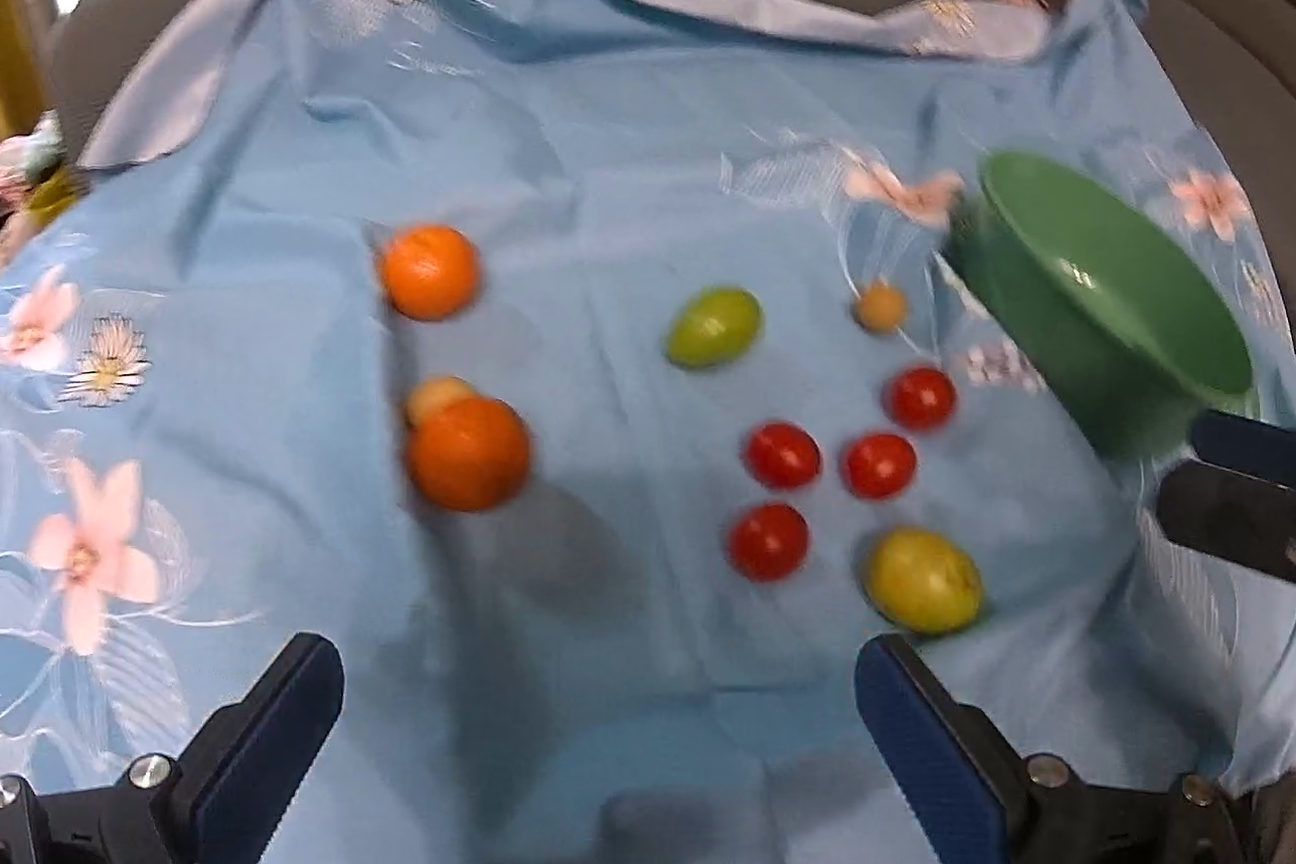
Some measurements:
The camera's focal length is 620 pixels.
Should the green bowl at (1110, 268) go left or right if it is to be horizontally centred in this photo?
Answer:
left
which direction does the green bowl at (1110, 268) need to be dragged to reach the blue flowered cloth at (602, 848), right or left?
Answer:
left
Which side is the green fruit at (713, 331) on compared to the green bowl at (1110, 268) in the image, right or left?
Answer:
left
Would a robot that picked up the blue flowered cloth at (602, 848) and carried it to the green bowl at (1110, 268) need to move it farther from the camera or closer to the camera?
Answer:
farther
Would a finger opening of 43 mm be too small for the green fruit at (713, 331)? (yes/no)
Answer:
no
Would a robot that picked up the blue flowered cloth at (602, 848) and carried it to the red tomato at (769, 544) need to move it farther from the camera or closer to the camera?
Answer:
farther
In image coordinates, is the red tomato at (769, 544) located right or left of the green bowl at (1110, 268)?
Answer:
left
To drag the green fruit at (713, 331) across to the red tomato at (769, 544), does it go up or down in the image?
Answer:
down
